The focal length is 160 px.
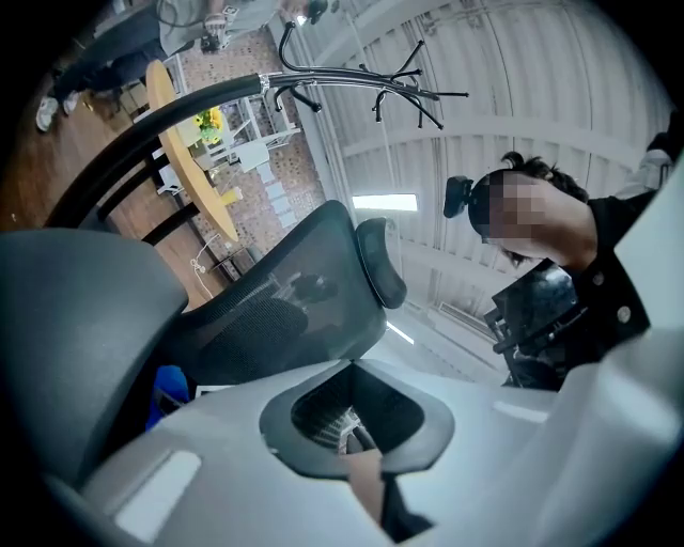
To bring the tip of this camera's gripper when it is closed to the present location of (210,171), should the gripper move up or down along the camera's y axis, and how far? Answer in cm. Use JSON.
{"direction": "up", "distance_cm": 57.9}

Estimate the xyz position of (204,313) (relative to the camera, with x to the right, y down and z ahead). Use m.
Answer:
(-0.233, 0.063, 0.216)

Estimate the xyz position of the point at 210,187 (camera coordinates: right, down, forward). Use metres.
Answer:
(-0.652, -0.429, 0.590)

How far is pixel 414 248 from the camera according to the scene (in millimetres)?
2238

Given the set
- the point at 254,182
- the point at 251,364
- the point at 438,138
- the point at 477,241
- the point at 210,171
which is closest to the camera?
the point at 251,364

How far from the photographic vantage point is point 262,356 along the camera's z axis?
296 millimetres

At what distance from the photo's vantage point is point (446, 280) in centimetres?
208.2

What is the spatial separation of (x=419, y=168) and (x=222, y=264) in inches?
113.10

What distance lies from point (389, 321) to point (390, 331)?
1.700 ft

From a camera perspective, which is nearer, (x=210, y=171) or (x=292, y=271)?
(x=292, y=271)

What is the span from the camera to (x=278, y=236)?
7.904 feet

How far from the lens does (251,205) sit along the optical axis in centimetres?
206.3

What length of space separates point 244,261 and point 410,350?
3.783 metres

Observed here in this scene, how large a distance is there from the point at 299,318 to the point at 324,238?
7.64 inches

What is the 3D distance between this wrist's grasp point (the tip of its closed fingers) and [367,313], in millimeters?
407

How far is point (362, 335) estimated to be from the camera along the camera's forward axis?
49.8 centimetres

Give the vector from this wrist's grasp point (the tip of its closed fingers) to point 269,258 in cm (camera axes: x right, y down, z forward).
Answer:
(-15.2, -8.7, 18.3)

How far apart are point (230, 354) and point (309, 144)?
2918 millimetres

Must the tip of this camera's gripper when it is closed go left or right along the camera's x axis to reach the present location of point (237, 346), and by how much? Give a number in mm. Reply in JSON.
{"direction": "left", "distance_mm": 211}

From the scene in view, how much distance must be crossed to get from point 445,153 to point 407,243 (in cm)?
132.3

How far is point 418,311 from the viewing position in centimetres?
262.3

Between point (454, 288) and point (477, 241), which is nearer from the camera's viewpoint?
point (477, 241)

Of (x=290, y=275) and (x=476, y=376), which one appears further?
(x=476, y=376)

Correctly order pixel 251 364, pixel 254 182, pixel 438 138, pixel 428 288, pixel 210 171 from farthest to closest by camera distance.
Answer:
1. pixel 428 288
2. pixel 254 182
3. pixel 438 138
4. pixel 210 171
5. pixel 251 364

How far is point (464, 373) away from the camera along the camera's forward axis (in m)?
2.367

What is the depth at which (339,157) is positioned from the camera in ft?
6.890

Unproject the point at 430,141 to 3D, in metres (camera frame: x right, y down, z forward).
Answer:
(0.910, -1.433, 1.305)
